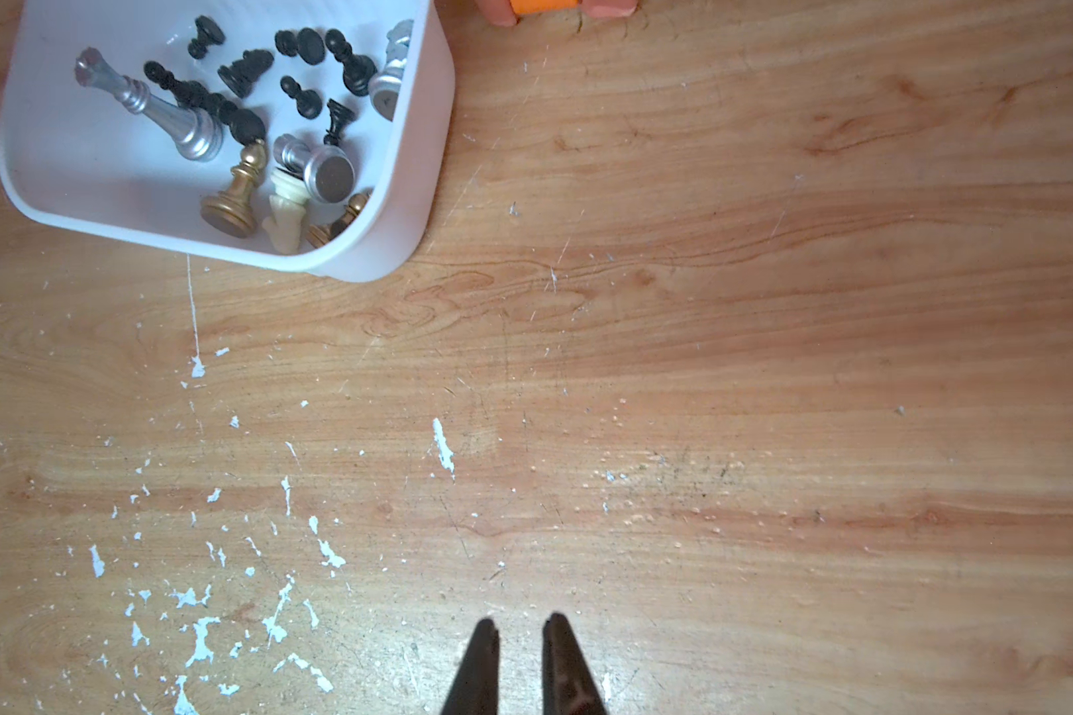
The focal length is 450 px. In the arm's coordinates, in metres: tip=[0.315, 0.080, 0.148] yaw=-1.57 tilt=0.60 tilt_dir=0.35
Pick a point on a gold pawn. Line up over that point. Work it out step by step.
Gold pawn: pixel (224, 208)
Where the gripper would land: (585, 520)
Error right in the picture ≈ -0.204 m
Error up in the picture ≈ 0.159 m
Picture right, in the arm's axes = (cos(yaw), sin(yaw)) = (cos(-1.57), sin(-1.57)) = (0.001, -1.000)
Picture up, in the arm's axes = (-sin(yaw), cos(yaw)) = (1.000, 0.001)
Move = error right × picture right + error up × picture up = -0.204 × (0.001, -1.000) + 0.159 × (1.000, 0.001) = (0.159, 0.204) m
New position = tip + move = (0.315, 0.080) + (0.159, 0.204) = (0.474, 0.284) m
Length of the move = √(0.159² + 0.204²) = 0.259 m
Lined up already (within 0.02 m)? 0.259 ≥ 0.02, so no
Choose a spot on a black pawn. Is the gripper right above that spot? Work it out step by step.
Black pawn: pixel (308, 40)
Where the gripper would land: (585, 520)
Error right in the picture ≈ -0.161 m
Error up in the picture ≈ 0.255 m
Picture right, in the arm's axes = (cos(yaw), sin(yaw)) = (cos(-1.57), sin(-1.57)) = (0.001, -1.000)
Picture up, in the arm's axes = (-sin(yaw), cos(yaw)) = (1.000, 0.001)
Move = error right × picture right + error up × picture up = -0.161 × (0.001, -1.000) + 0.255 × (1.000, 0.001) = (0.255, 0.161) m
New position = tip + move = (0.315, 0.080) + (0.255, 0.161) = (0.570, 0.241) m
Length of the move = √(0.255² + 0.161²) = 0.302 m
Lined up (within 0.02 m)? 0.302 ≥ 0.02, so no
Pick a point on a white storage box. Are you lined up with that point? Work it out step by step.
White storage box: pixel (93, 169)
Where the gripper would land: (585, 520)
Error right in the picture ≈ -0.306 m
Error up in the picture ≈ 0.191 m
Picture right, in the arm's axes = (cos(yaw), sin(yaw)) = (cos(-1.57), sin(-1.57)) = (0.001, -1.000)
Picture up, in the arm's axes = (-sin(yaw), cos(yaw)) = (1.000, 0.001)
Move = error right × picture right + error up × picture up = -0.306 × (0.001, -1.000) + 0.191 × (1.000, 0.001) = (0.191, 0.306) m
New position = tip + move = (0.315, 0.080) + (0.191, 0.306) = (0.506, 0.386) m
Length of the move = √(0.191² + 0.306²) = 0.361 m
Lined up (within 0.02 m)? 0.361 ≥ 0.02, so no
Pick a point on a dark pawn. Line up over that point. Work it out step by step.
Dark pawn: pixel (308, 100)
Where the gripper would land: (585, 520)
Error right in the picture ≈ -0.163 m
Error up in the picture ≈ 0.224 m
Picture right, in the arm's axes = (cos(yaw), sin(yaw)) = (cos(-1.57), sin(-1.57)) = (0.001, -1.000)
Picture up, in the arm's axes = (-sin(yaw), cos(yaw)) = (1.000, 0.001)
Move = error right × picture right + error up × picture up = -0.163 × (0.001, -1.000) + 0.224 × (1.000, 0.001) = (0.224, 0.163) m
New position = tip + move = (0.315, 0.080) + (0.224, 0.163) = (0.539, 0.243) m
Length of the move = √(0.224² + 0.163²) = 0.277 m
Lined up already (within 0.02 m)? 0.277 ≥ 0.02, so no
